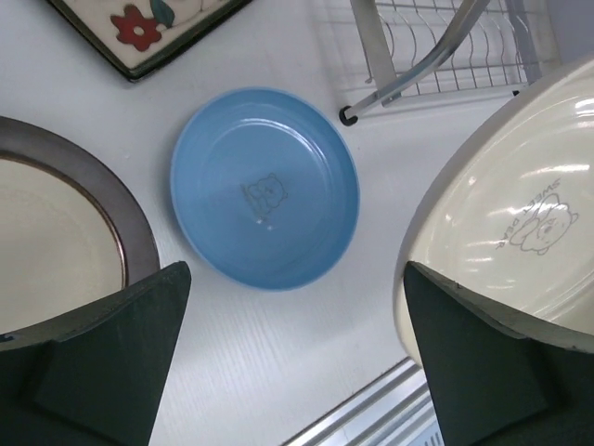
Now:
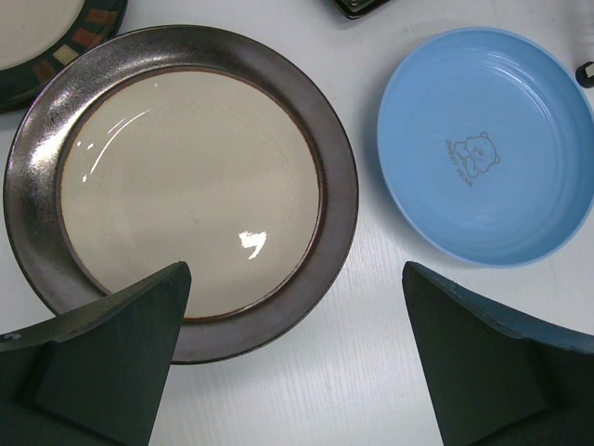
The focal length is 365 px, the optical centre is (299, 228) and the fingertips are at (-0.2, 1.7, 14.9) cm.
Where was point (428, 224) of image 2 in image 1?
[227, 262]
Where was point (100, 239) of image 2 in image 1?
out of view
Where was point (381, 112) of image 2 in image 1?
[174, 165]
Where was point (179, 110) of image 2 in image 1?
out of view
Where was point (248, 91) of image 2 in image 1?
[24, 170]
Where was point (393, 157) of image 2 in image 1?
[189, 207]
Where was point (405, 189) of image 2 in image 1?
[203, 234]
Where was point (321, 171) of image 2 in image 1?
[119, 239]
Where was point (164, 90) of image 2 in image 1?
out of view
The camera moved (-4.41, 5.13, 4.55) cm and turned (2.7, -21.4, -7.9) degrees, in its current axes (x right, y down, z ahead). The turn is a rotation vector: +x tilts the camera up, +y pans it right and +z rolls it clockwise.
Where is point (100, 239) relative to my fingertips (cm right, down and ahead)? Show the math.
In image 1: out of view, so can't triangulate
Estimated depth ≈ 24.1 cm
Right of the camera ≈ -13.3 cm
Down from the camera ≈ 0.7 cm
From the fingertips = (right, down, depth) − fingertips = (-13.3, 0.7, 24.1) − (-0.2, 1.7, 14.9) = (-13.1, -1.0, 9.2) cm
Between the fingers? no
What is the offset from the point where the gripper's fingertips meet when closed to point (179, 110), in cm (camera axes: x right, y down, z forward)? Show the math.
In image 1: out of view, so can't triangulate
Estimated depth ≈ 25.7 cm
Right of the camera = (x − centre x) × depth / focal length = (179 − 299) × 25.7 / 365 = -8.4 cm
Down from the camera = (y − centre y) × depth / focal length = (110 − 228) × 25.7 / 365 = -8.3 cm
From the fingertips = (right, down, depth) − fingertips = (-8.4, -8.3, 25.7) − (-0.2, 1.7, 14.9) = (-8.2, -10.0, 10.8) cm
Between the fingers? no
